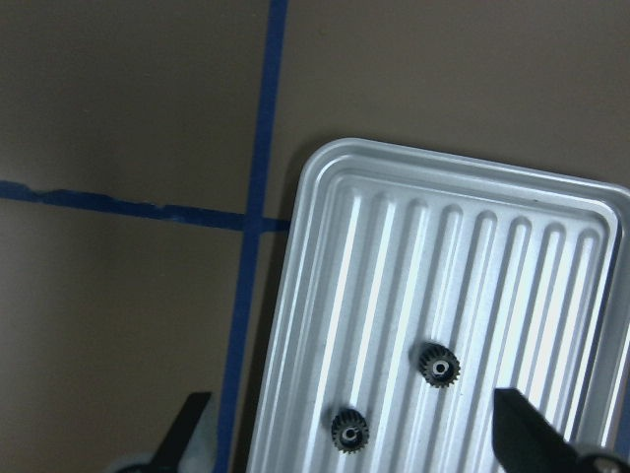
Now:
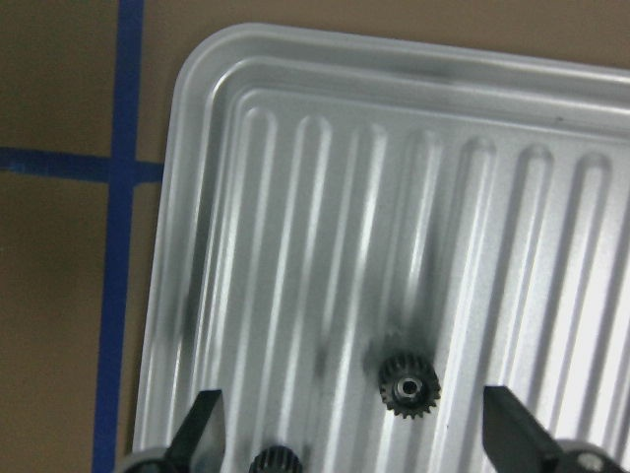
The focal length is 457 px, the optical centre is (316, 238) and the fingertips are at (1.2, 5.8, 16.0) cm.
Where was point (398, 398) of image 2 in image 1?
[433, 375]
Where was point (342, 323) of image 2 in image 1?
[396, 327]
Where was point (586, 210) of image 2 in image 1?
[550, 257]
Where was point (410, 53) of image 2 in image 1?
[450, 160]
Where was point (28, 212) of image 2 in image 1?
[184, 249]
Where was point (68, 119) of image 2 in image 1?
[217, 188]
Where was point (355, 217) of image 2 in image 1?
[408, 258]
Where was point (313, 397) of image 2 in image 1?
[375, 376]
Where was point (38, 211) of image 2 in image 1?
[192, 249]
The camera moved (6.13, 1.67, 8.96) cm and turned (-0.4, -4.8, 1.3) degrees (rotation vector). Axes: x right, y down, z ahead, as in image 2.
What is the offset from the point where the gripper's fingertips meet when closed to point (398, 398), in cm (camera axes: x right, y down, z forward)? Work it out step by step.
In image 1: (433, 375)
Lens distortion: small
With the camera's turn undone = (433, 375) rotated by (0.4, 4.8, -1.3) degrees = (478, 372)
Parallax in x = 478 - 398 = 80 px
Pixels from centre = 478 - 316 = 162 px
Depth = (focal length * move right - pixels from centre * move ahead) / parallax = (457 * 6.13 - 162 * 8.96) / 80 = (2801.41 - 1451.52) / 80 = 1349.89 / 80 = 16.9 cm
Right of the camera = (x - centre x) * depth / focal length = (398 - 316) * 16.9 / 457 = 3.0 cm
Down from the camera = (y - centre y) * depth / focal length = (398 - 238) * 16.9 / 457 = 5.9 cm
Offset = (right, down, depth) - fingertips = (3.0, 5.9, 16.9) - (1.2, 5.8, 16.0) = (1.8, 0.1, 0.9) cm
Is that point where the fingertips would close? maybe
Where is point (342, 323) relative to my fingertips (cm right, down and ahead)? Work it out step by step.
In image 1: (396, 327)
Lens distortion: small
With the camera's turn undone = (396, 327) rotated by (0.4, 4.8, -1.3) degrees = (438, 323)
Parallax in x = 438 - 342 = 96 px
Pixels from centre = 438 - 316 = 122 px
Depth = (focal length * move right - pixels from centre * move ahead) / parallax = (457 * 6.13 - 122 * 8.96) / 96 = (2801.41 - 1093.12) / 96 = 1708.29 / 96 = 17.8 cm
Right of the camera = (x - centre x) * depth / focal length = (342 - 316) * 17.8 / 457 = 1.0 cm
Down from the camera = (y - centre y) * depth / focal length = (323 - 238) * 17.8 / 457 = 3.3 cm
Offset = (right, down, depth) - fingertips = (1.0, 3.3, 17.8) - (1.2, 5.8, 16.0) = (-0.2, -2.5, 1.8) cm
Is that point where the fingertips would close? no
